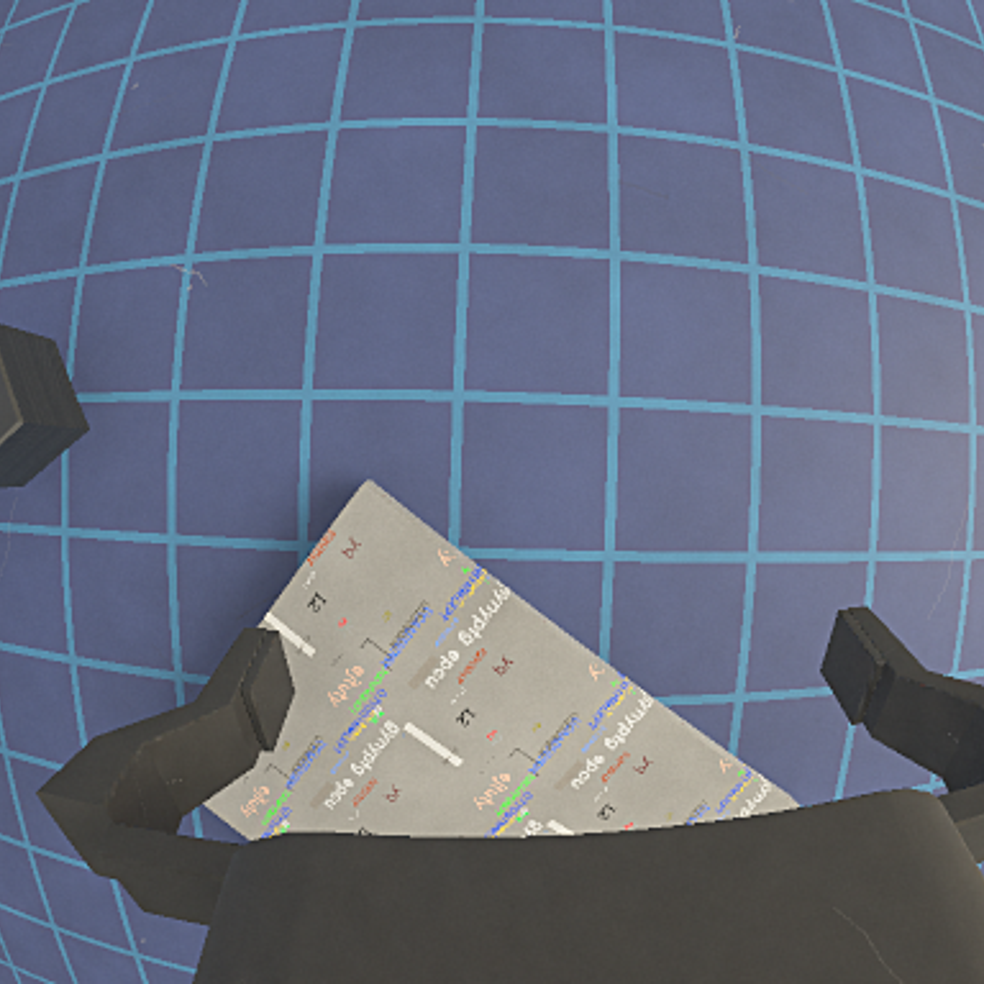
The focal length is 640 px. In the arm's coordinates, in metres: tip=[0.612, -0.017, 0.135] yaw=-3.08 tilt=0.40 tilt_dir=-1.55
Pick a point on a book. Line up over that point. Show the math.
Book: pixel (462, 708)
Where the gripper would land: (536, 579)
Offset right in the picture ≈ -0.025 m
Offset up in the picture ≈ -0.040 m
Picture right, in the arm's axes = (cos(yaw), sin(yaw)) = (cos(-3.08), sin(-3.08)) = (-0.998, -0.062)
Picture up, in the arm's axes = (-sin(yaw), cos(yaw)) = (0.062, -0.998)
Move = offset right × picture right + offset up × picture up = -0.025 × (-0.998, -0.062) + (-0.040) × (0.062, -0.998) = (0.022, 0.041) m
New position = tip + move = (0.612, -0.017) + (0.022, 0.041) = (0.634, 0.024) m
Distance to move = √(0.022² + 0.041²) = 0.047 m
Lined up before the move (within 0.02 m)? 0.047 ≥ 0.02, so no
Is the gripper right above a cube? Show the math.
Cube: pixel (3, 408)
Where the gripper would land: (536, 579)
Offset right in the picture ≈ -0.169 m
Offset up in the picture ≈ 0.059 m
Picture right, in the arm's axes = (cos(yaw), sin(yaw)) = (cos(-3.08), sin(-3.08)) = (-0.998, -0.062)
Picture up, in the arm's axes = (-sin(yaw), cos(yaw)) = (0.062, -0.998)
Move = offset right × picture right + offset up × picture up = -0.169 × (-0.998, -0.062) + 0.059 × (0.062, -0.998) = (0.172, -0.048) m
New position = tip + move = (0.612, -0.017) + (0.172, -0.048) = (0.784, -0.065) m
Distance to move = √(0.172² + (-0.048)²) = 0.179 m
Lined up (within 0.02 m)? 0.179 ≥ 0.02, so no
